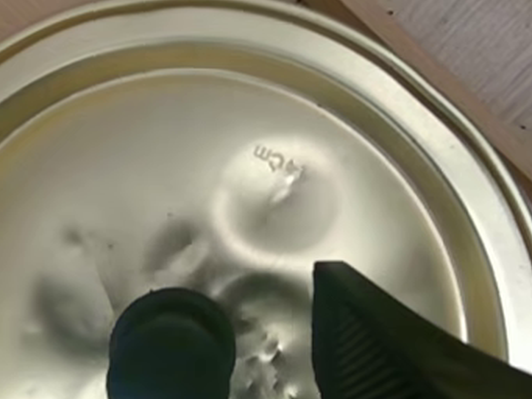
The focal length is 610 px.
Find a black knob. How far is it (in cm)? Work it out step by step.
Position in the image: (170, 345)
Endpoints: (107, 361), (231, 372)
Apparent span = √((231 − 107)² + (372 − 361)²) = 124 px
True span ≈ 2.4 cm
Depth = focal length × true span ÷ apparent span = 610 × 2.4 ÷ 124 = 11.8 cm
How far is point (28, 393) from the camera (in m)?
0.14
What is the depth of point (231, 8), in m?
0.15
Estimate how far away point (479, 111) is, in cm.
19.2
